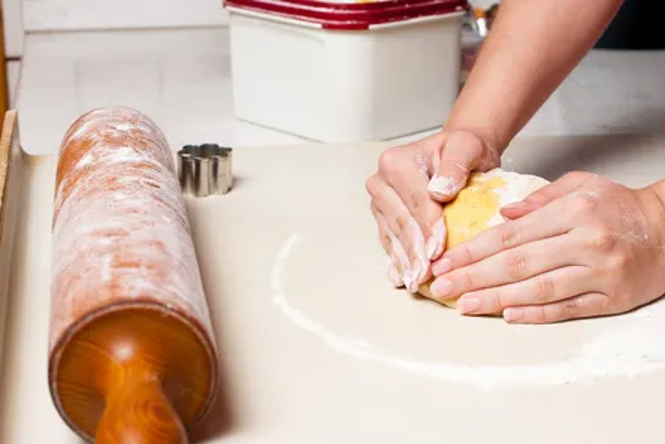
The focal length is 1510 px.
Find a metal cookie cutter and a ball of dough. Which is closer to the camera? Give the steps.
Metal cookie cutter: pixel (205, 169), depth ≈ 121.3 cm
Ball of dough: pixel (481, 210), depth ≈ 108.8 cm
Comparison: 108.8 < 121.3
Closer to the camera: ball of dough
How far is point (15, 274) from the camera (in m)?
1.086
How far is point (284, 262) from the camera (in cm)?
113.0
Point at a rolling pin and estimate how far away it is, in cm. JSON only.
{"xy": [126, 304], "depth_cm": 86.3}
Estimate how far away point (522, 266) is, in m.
1.050
